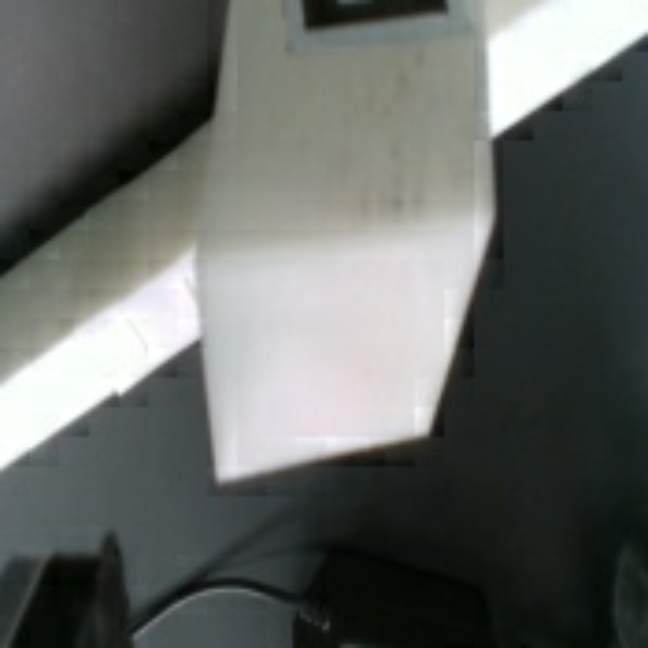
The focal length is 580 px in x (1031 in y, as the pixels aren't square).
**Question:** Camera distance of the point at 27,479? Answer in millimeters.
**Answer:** 263 millimeters

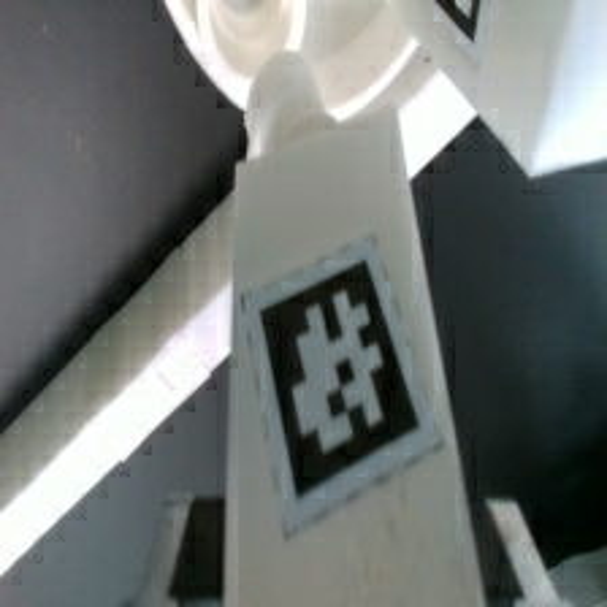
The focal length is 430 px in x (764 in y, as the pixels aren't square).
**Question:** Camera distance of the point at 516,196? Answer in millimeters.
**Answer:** 226 millimeters

